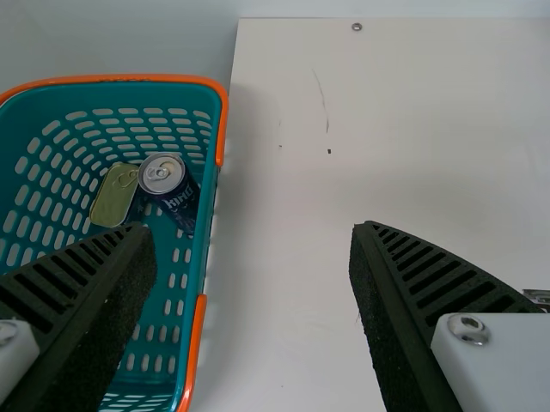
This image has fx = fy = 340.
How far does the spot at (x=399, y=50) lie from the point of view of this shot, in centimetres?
45.0 centimetres.

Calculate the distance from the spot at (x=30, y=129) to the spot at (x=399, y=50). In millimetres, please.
481 millimetres.

